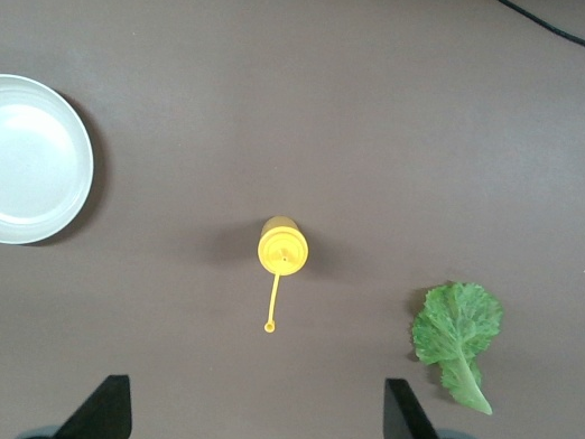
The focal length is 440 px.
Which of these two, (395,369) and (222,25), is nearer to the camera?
(222,25)

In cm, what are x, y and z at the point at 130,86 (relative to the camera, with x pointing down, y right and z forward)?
(-16.2, -19.8, 53.2)

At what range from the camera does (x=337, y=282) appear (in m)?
0.563

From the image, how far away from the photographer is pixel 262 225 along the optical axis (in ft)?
1.814

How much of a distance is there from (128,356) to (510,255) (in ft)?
1.706

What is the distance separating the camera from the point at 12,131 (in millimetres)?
526

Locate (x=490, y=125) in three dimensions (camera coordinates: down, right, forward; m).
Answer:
(-0.118, 0.250, 0.550)

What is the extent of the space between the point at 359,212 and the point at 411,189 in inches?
2.87

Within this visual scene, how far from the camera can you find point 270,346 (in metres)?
0.569

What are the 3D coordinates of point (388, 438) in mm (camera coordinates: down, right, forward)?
(73, 32, 141)

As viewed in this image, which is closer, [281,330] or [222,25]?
[222,25]

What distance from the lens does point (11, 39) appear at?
0.522 metres

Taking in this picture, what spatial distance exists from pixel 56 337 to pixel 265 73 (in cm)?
43.4

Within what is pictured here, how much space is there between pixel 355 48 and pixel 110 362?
0.511 meters

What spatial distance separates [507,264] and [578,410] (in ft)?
0.773

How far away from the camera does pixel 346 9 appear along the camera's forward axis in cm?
53.1

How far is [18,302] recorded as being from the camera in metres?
0.553

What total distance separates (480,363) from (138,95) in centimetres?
56.5

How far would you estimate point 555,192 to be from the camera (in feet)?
1.838

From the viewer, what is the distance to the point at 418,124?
1.794 feet
